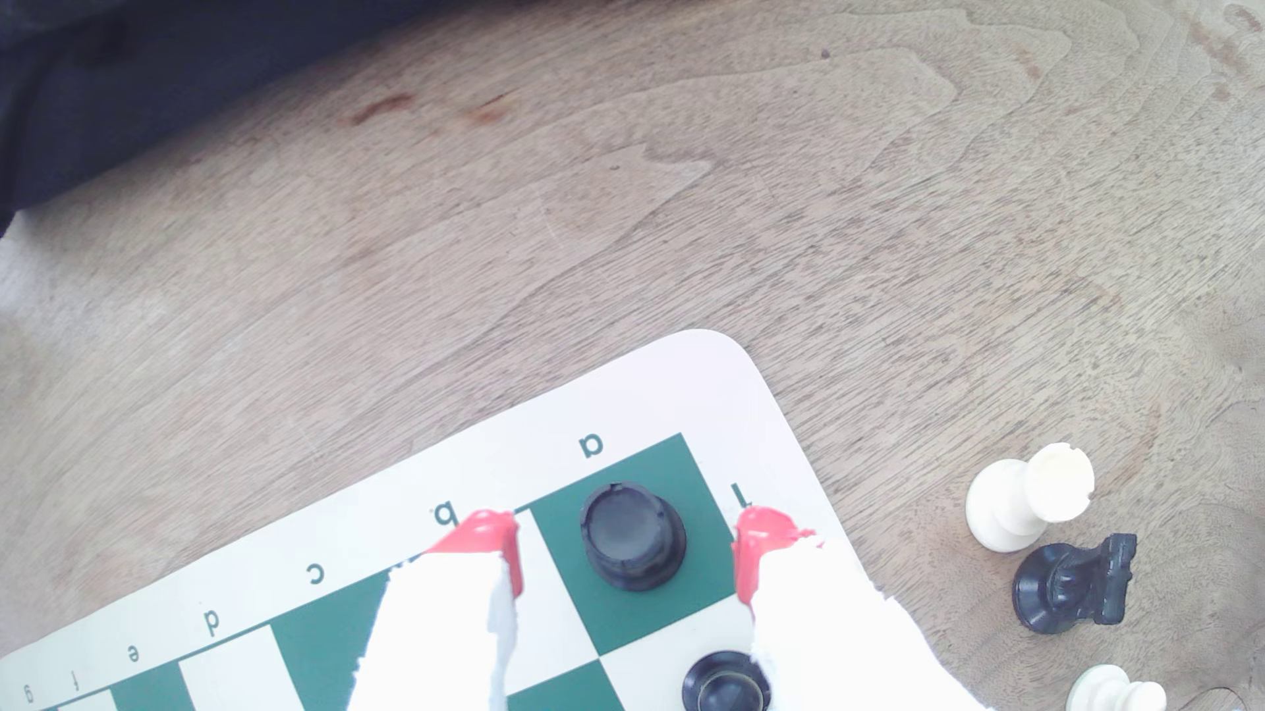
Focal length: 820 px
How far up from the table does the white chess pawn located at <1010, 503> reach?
3.3 centimeters
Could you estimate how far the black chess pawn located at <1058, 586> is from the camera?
14.8 centimeters
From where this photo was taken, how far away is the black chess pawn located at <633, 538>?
14.3 centimeters
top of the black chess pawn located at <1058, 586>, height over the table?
3.7 centimeters
